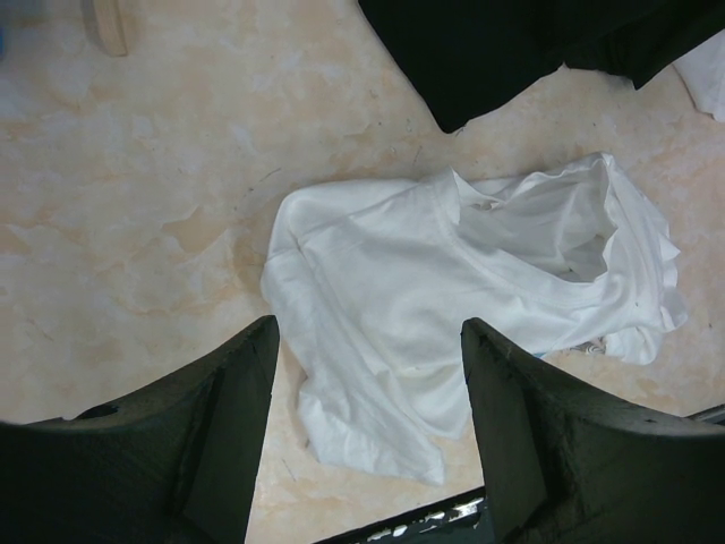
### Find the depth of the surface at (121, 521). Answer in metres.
In this image, the depth of the surface at (121, 521) is roughly 0.063 metres.

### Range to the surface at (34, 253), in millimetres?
From the lens, the surface at (34, 253) is about 285 millimetres away.

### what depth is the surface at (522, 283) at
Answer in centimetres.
Seen from the camera, the surface at (522, 283) lies at a depth of 31.4 centimetres.

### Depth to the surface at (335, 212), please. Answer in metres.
From the lens, the surface at (335, 212) is about 0.307 metres away.

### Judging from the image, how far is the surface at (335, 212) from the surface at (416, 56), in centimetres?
Between the surface at (335, 212) and the surface at (416, 56), the distance is 16.1 centimetres.

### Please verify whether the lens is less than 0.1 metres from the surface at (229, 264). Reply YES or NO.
NO

